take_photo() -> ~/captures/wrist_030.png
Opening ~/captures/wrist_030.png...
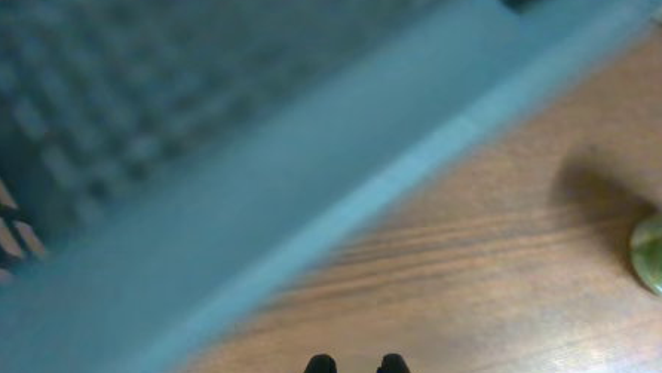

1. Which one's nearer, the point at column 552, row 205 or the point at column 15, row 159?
the point at column 15, row 159
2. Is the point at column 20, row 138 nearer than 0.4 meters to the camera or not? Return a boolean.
true
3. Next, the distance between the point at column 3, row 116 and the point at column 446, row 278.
0.296 meters
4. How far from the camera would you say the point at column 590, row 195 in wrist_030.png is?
0.360 meters
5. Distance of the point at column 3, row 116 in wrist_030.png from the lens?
0.309 meters
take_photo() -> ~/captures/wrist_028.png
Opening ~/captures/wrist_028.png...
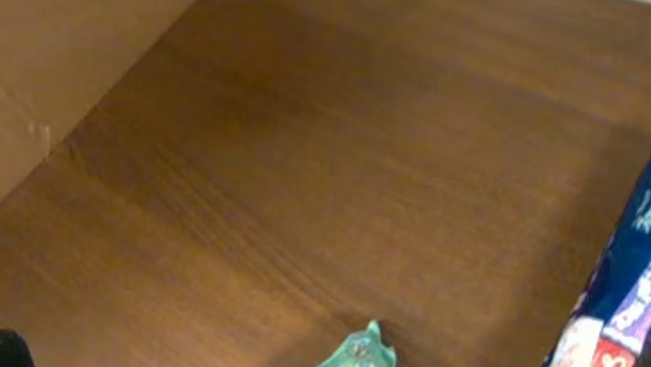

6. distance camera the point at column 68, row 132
0.635 meters
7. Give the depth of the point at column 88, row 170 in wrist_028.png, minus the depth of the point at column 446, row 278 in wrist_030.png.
0.273 meters
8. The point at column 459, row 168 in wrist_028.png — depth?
0.499 meters
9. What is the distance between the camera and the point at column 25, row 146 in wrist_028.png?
0.600 meters
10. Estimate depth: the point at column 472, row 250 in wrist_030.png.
0.338 meters
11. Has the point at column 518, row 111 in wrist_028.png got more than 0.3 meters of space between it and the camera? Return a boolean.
true
